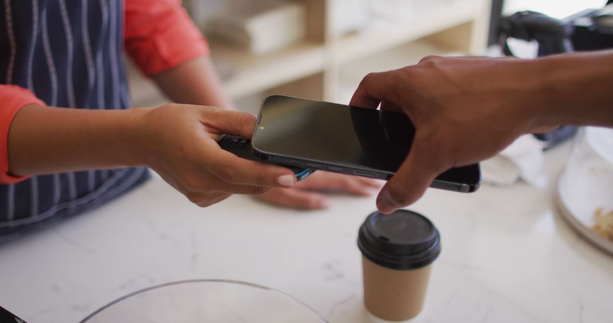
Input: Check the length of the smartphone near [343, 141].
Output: I'd say 15.0 centimeters.
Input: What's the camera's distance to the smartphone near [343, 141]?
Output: It's 52.7 centimeters away.
